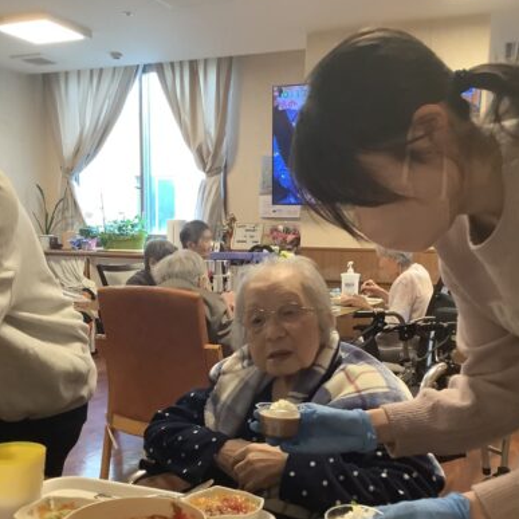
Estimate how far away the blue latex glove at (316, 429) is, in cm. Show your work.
Edge pixels: (257, 429), (374, 428)
Actual size ~ 16.0 cm
Apparent size = sqrt((374 - 257)**2 + (429 - 428)**2) = 117 px
Focal length ~ 720 px
Depth = focal length * actual size / apparent size = 720 * 16.0 / 117 = 98.5 cm
